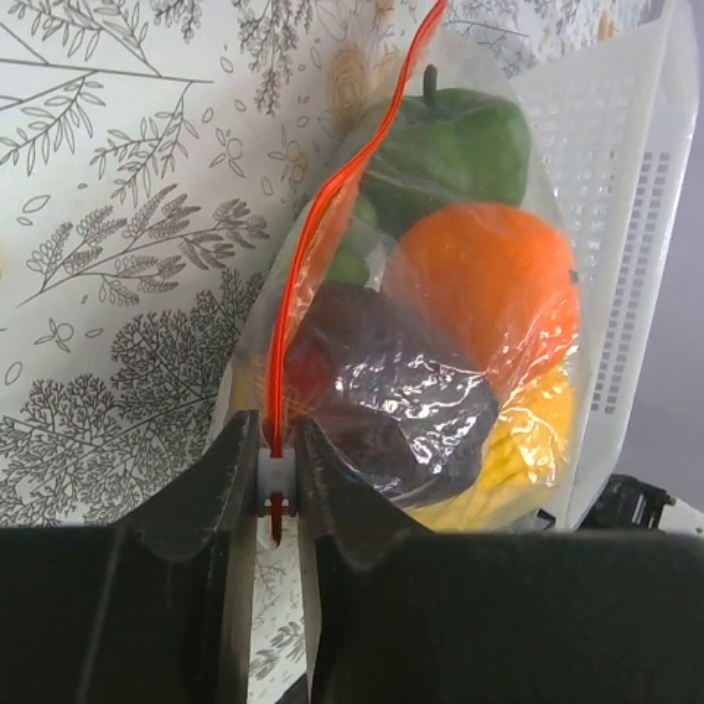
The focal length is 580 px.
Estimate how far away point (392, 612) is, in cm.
4.2
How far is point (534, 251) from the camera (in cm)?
19.6
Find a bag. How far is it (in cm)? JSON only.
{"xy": [415, 319], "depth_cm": 18.6}
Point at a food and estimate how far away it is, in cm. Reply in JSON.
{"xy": [484, 267], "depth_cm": 19.3}
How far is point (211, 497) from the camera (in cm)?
9.0
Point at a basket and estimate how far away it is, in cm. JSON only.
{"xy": [610, 109], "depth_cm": 33.5}
